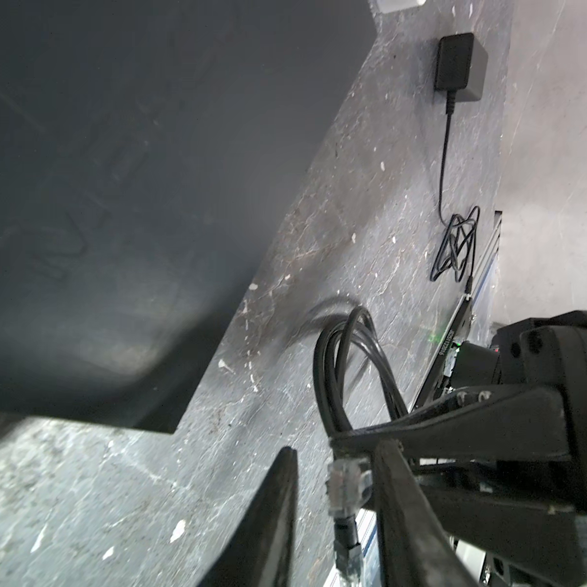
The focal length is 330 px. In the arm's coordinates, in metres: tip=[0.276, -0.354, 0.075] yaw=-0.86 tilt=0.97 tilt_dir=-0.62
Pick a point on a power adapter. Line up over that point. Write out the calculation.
Power adapter: at (461, 66)
Going straight down, the gripper lands at: (201, 390)
Offset right in the picture ≈ 0.214 m
Offset up in the picture ≈ 0.149 m
Picture right, in the arm's axes = (cos(yaw), sin(yaw)) = (cos(-0.86), sin(-0.86)) = (0.652, -0.758)
Picture up, in the arm's axes = (-sin(yaw), cos(yaw)) = (0.758, 0.652)
Move = offset right · picture right + offset up · picture up = 0.214 · (0.652, -0.758) + 0.149 · (0.758, 0.652) = (0.252, -0.065) m
New position = tip + move = (0.276, -0.354) + (0.252, -0.065) = (0.528, -0.419) m
Length of the move = √(0.252² + (-0.065)²) = 0.260 m
Lined up before the move (within 0.02 m)? 0.260 ≥ 0.02, so no
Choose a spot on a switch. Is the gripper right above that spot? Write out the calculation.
Switch: at (443, 354)
Going straight down, the gripper lands at: (201, 390)
Offset right in the picture ≈ 0.331 m
Offset up in the picture ≈ -0.128 m (measured parallel to the ground, though from here the point appears above the landing spot)
Picture right, in the arm's axes = (cos(yaw), sin(yaw)) = (cos(-0.86), sin(-0.86)) = (0.652, -0.758)
Picture up, in the arm's axes = (-sin(yaw), cos(yaw)) = (0.758, 0.652)
Move = offset right · picture right + offset up · picture up = 0.331 · (0.652, -0.758) + (-0.128) · (0.758, 0.652) = (0.119, -0.334) m
New position = tip + move = (0.276, -0.354) + (0.119, -0.334) = (0.395, -0.688) m
Length of the move = √(0.119² + (-0.334)²) = 0.355 m
Lined up (within 0.02 m)? 0.355 ≥ 0.02, so no
